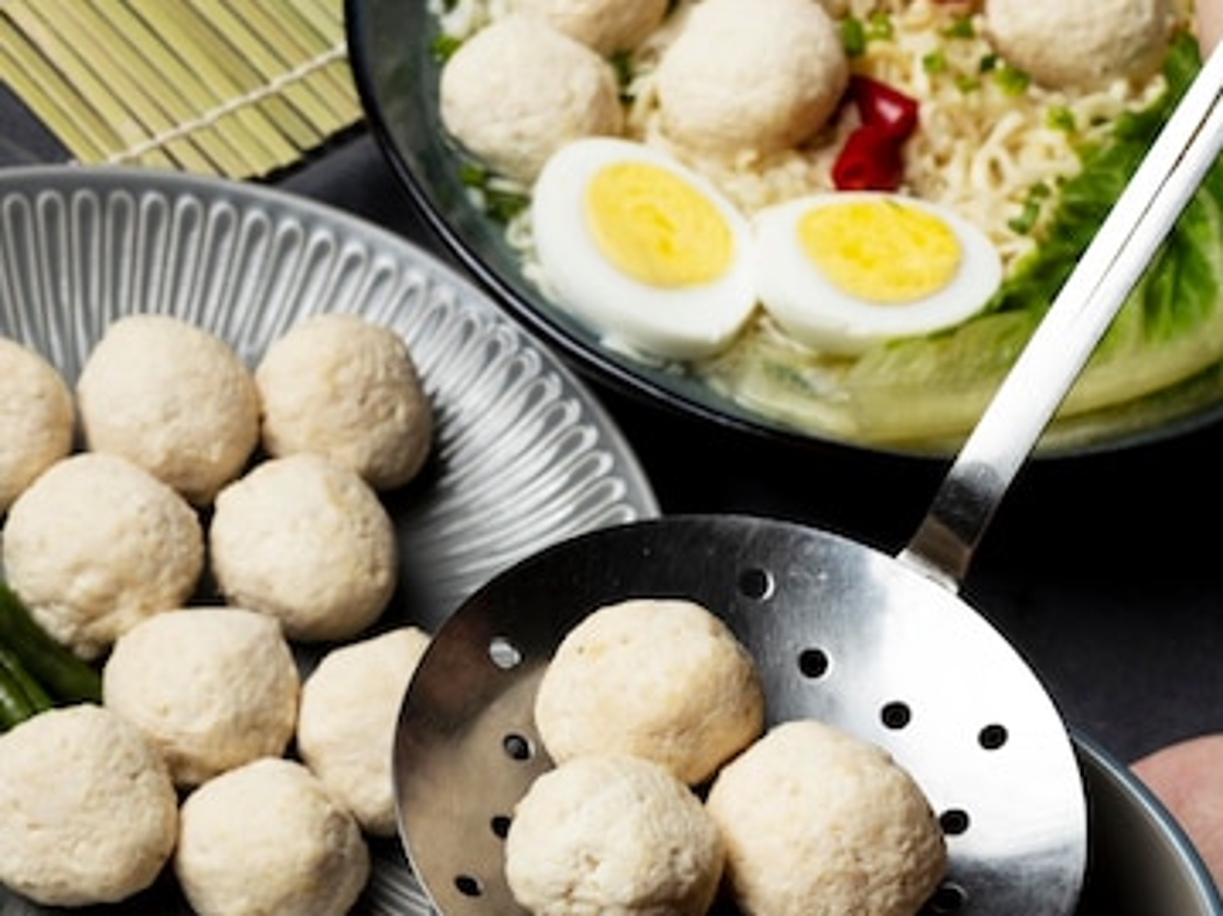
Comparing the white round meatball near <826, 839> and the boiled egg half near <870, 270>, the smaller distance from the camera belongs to the white round meatball.
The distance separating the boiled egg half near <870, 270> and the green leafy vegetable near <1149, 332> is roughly 0.06 m.
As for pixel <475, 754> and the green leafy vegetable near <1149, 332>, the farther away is the green leafy vegetable near <1149, 332>.
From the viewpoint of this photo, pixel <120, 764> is 0.69 m away.
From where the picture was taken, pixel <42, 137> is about 0.81 m away.
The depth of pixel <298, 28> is 0.84 m.
